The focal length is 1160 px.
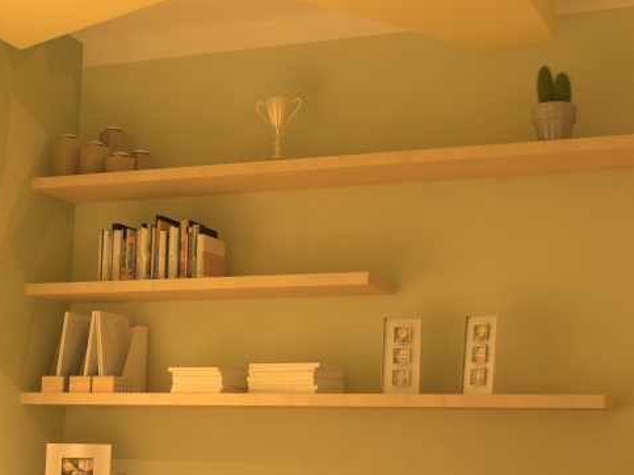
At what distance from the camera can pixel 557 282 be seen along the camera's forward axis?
3.91 metres

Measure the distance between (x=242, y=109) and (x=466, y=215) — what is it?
3.22ft

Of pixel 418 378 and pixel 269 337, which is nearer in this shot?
pixel 418 378

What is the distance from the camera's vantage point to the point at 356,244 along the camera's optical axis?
4.19 m

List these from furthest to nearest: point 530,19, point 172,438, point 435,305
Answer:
point 172,438 > point 435,305 > point 530,19

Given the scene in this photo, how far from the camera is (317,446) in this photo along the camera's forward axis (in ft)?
13.5

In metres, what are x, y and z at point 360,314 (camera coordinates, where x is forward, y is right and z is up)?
(4.14, 0.15, -0.27)

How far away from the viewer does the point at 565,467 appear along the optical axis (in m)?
3.80

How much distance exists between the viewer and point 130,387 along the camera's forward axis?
4339 millimetres

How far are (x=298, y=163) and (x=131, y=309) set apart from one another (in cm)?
97

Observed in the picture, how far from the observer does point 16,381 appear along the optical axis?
13.8ft

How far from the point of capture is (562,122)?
3.76 m

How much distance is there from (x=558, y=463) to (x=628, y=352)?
1.41ft

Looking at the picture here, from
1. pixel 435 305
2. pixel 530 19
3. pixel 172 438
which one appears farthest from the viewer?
pixel 172 438

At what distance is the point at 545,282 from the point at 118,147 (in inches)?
67.0

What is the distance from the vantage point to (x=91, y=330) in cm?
422

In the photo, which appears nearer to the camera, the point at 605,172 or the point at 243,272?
the point at 605,172

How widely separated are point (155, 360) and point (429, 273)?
1112 millimetres

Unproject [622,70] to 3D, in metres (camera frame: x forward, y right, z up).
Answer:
(3.95, 1.03, 0.56)

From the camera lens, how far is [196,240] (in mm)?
4158

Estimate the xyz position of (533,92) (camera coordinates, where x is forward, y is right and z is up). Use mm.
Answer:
(4046, 750, 501)

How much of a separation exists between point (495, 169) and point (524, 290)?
1.38 ft

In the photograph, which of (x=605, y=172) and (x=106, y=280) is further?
(x=106, y=280)
